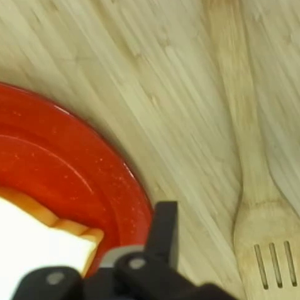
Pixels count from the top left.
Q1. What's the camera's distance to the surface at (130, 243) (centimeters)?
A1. Approximately 37.7 cm

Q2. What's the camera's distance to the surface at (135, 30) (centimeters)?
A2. Approximately 31.5 cm

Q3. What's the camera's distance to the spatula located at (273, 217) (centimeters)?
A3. Approximately 33.6 cm

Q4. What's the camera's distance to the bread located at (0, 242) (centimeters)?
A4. Approximately 38.0 cm

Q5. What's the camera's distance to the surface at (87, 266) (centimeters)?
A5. Approximately 37.3 cm

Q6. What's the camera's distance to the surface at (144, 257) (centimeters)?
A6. Approximately 11.8 cm

